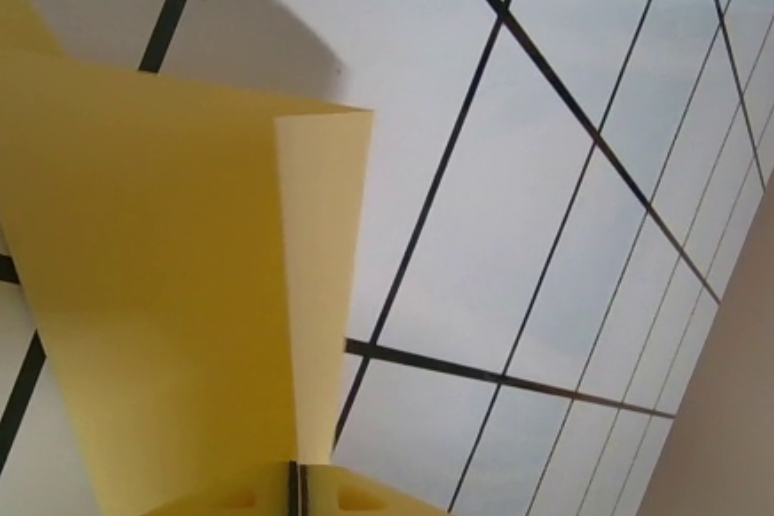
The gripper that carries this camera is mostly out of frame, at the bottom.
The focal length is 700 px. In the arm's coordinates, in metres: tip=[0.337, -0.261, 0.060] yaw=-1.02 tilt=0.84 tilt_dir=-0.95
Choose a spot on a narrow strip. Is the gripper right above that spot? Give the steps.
Narrow strip: pixel (167, 240)
Spot straight below the gripper: (127, 386)
Gap right in the picture ~ 0.008 m
Gap up in the picture ~ 0.025 m
Picture right, in the arm's axes = (cos(yaw), sin(yaw)) = (cos(-1.02), sin(-1.02)) = (0.523, -0.852)
Picture up, in the arm's axes = (-sin(yaw), cos(yaw)) = (0.852, 0.523)
Move = gap right * picture right + gap up * picture up = 0.008 * (0.523, -0.852) + 0.025 * (0.852, 0.523) = (0.025, 0.006) m
New position = tip + move = (0.337, -0.261) + (0.025, 0.006) = (0.362, -0.255) m
Distance to move = sqrt(0.025**2 + 0.006**2) = 0.026 m
Lined up (within 0.02 m)? 0.026 >= 0.02, so no
